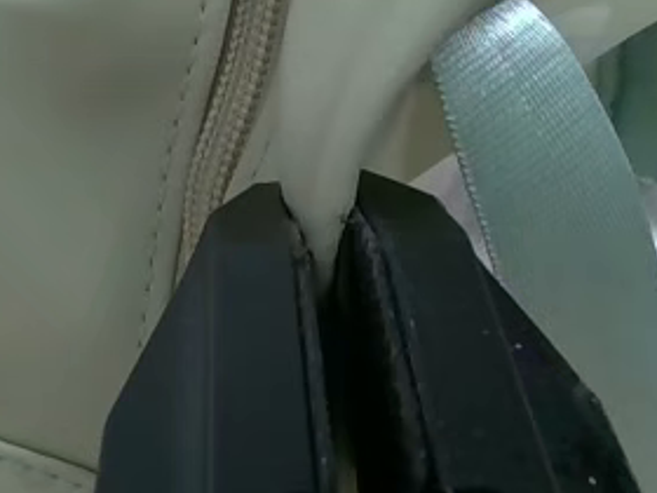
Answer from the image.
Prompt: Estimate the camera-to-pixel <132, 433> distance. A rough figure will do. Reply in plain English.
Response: Pixel <132, 433> has a depth from the camera of 67 millimetres.

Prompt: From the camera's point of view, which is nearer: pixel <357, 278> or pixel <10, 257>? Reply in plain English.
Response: Measured from the camera, the closer of pixel <357, 278> and pixel <10, 257> is pixel <357, 278>.

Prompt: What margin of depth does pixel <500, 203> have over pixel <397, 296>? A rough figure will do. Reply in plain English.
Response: In this image, pixel <500, 203> is behind pixel <397, 296> by roughly 37 millimetres.

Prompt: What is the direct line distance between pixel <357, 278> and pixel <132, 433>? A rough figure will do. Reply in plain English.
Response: Pixel <357, 278> and pixel <132, 433> are 26 millimetres apart.

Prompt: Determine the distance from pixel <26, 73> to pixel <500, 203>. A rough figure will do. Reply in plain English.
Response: A straight line from pixel <26, 73> to pixel <500, 203> would be 60 millimetres long.

